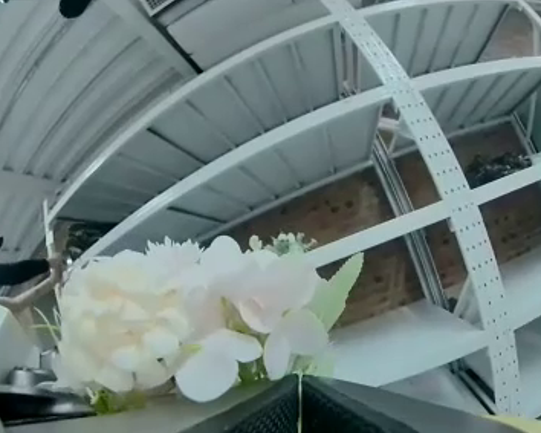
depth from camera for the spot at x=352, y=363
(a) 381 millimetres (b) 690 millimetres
(b) 690 millimetres
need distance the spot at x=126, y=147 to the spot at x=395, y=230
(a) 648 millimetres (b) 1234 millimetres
(b) 1234 millimetres
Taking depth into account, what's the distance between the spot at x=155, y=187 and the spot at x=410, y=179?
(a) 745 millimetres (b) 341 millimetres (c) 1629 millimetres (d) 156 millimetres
(c) 1629 millimetres
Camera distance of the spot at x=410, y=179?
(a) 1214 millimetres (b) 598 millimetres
(a) 1214 millimetres
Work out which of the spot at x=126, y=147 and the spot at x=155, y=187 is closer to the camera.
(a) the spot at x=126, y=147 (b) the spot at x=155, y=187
(a) the spot at x=126, y=147
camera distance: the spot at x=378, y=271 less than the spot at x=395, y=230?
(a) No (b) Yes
(a) No
